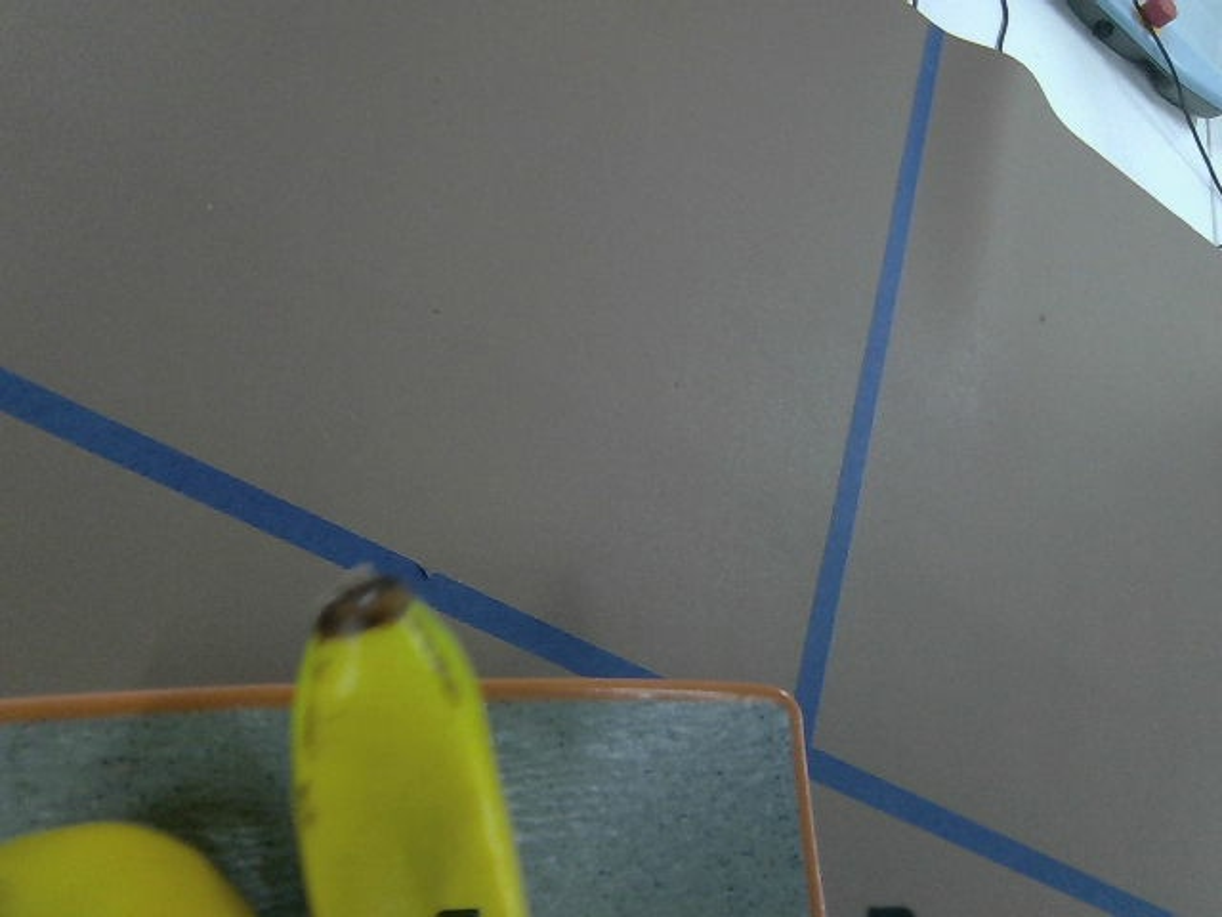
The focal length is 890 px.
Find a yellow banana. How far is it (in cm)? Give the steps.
Pixel: (401, 816)
Endpoints: (292, 777), (488, 738)
Span in the image = √((488 − 292)² + (777 − 738)²) = 200 px
Physical span ≈ 3.7 cm
Distance = focal length × physical span ÷ span in the image = 890 × 3.7 ÷ 200 = 16.5 cm
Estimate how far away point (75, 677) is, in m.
0.206
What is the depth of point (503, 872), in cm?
16.4
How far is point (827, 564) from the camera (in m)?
0.318
